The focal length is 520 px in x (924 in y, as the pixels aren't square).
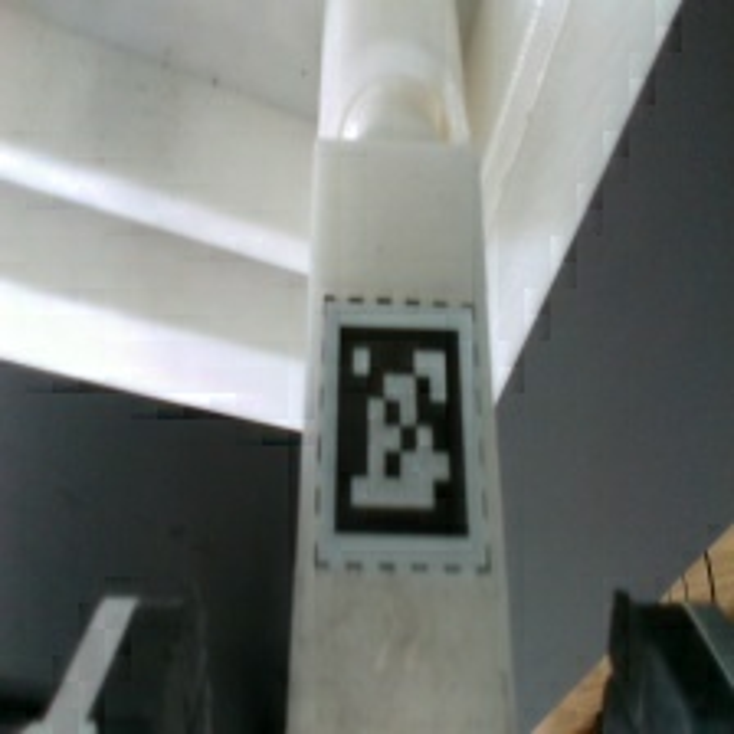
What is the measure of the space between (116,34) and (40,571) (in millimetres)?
212

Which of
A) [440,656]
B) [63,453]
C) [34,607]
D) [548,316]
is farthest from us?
[34,607]

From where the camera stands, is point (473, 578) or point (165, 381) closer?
point (473, 578)

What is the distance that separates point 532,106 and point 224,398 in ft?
0.314

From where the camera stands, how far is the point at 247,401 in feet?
0.504

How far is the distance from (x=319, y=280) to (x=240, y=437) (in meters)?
0.136

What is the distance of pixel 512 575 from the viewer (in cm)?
27.5

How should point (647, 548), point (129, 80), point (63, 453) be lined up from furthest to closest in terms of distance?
point (647, 548) > point (63, 453) > point (129, 80)

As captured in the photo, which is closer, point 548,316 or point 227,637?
point 548,316

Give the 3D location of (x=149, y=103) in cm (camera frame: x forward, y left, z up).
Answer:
(13.0, 5.6, 3.6)

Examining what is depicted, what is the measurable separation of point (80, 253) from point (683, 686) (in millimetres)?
141

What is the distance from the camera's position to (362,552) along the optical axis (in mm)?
78

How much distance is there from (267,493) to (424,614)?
0.171m

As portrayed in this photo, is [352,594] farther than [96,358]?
No

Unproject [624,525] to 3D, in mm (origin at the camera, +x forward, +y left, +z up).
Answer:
(251, -122, -45)

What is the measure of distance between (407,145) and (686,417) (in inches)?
6.65

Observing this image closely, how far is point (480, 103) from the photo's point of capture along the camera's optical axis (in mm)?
120

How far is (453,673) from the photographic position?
0.243ft

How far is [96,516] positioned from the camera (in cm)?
24.6

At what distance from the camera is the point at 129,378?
0.147m

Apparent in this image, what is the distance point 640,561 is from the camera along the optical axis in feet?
0.885

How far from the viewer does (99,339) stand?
13.9 centimetres

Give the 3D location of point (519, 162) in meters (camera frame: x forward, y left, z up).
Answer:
(0.116, -0.033, 0.025)
